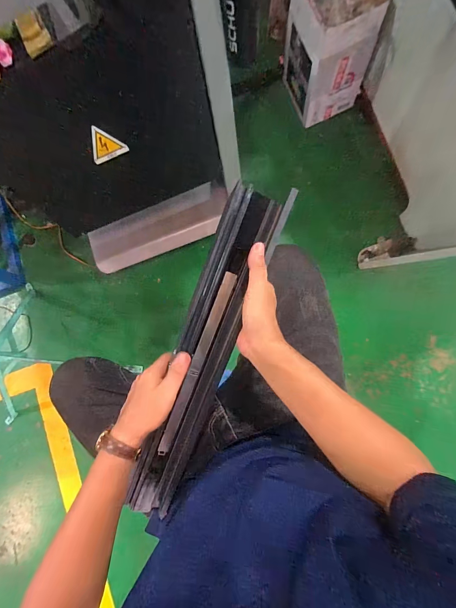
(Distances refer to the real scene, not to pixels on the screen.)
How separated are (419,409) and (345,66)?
1.302 meters

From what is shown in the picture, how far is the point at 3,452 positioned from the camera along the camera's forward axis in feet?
4.329

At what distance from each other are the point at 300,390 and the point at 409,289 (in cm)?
108.2

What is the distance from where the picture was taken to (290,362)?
367 millimetres

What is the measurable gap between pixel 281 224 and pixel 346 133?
1.215m

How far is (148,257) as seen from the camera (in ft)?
4.231

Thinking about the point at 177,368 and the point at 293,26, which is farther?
the point at 293,26

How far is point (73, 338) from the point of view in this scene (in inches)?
54.06

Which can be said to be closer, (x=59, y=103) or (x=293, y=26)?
(x=59, y=103)

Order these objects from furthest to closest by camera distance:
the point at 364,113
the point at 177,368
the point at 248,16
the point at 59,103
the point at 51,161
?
the point at 248,16 → the point at 364,113 → the point at 51,161 → the point at 59,103 → the point at 177,368

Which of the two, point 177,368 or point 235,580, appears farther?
point 177,368

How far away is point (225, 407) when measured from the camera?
514mm

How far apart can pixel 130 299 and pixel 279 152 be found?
998 millimetres

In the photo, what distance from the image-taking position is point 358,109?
1339 millimetres

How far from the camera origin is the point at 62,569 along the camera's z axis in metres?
0.299

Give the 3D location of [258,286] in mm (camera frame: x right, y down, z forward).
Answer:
(38, -20, 384)

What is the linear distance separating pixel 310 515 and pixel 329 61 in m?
1.389

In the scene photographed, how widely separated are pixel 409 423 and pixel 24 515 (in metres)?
1.838

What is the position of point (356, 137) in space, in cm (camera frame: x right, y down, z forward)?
(53.3, -68.3, 134.2)

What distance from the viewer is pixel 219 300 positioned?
16.66 inches

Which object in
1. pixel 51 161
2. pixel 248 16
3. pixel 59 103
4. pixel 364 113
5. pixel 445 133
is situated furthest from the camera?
pixel 248 16

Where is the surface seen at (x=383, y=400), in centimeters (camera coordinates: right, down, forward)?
(62.2, 39.7, 117.1)

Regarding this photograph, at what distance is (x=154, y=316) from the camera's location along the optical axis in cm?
138.5
